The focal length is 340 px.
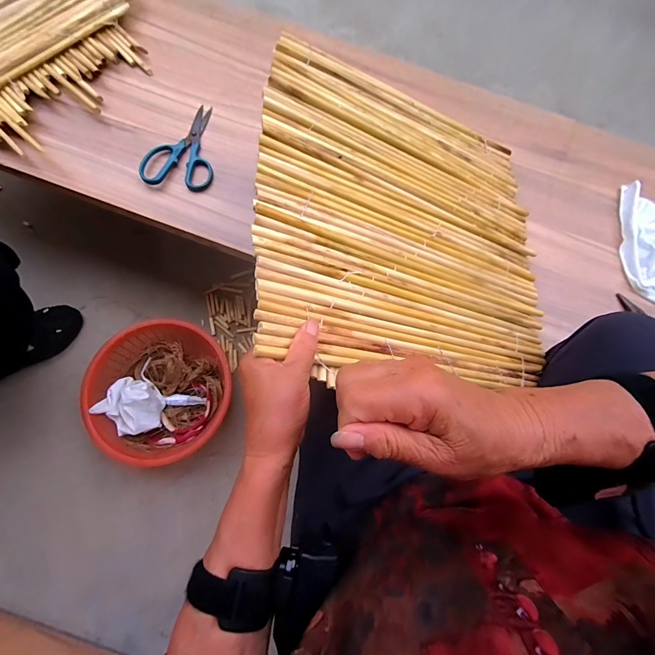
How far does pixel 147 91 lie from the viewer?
0.587 metres

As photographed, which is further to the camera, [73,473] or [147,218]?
[73,473]

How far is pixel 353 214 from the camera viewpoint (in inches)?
15.18

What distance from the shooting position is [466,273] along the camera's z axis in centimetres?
46.0

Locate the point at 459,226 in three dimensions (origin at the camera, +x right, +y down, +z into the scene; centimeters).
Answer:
(18.6, -14.2, 47.8)

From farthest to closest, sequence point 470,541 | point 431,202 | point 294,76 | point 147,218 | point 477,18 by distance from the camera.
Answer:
point 477,18 → point 147,218 → point 431,202 → point 294,76 → point 470,541

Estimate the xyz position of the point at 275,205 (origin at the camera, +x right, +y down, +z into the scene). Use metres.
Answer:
(-0.051, -0.120, 0.332)

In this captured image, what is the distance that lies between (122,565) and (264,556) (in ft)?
2.007

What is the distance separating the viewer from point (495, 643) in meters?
0.170

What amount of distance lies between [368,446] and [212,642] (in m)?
0.176

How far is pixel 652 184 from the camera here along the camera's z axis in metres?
0.597

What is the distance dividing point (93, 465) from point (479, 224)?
84.5cm

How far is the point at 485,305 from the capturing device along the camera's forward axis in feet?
1.508

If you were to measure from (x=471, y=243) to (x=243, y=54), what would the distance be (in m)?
0.541

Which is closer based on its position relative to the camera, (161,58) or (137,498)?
(161,58)

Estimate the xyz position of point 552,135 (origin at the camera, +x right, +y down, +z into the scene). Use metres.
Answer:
(0.405, -0.344, 0.610)

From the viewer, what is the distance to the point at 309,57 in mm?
440

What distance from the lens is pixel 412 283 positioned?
40.0 cm

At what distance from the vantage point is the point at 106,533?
66.6 centimetres

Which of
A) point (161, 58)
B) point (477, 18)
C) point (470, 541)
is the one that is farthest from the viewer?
point (477, 18)

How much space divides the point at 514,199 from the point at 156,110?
630mm

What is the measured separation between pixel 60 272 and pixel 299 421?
0.810 m
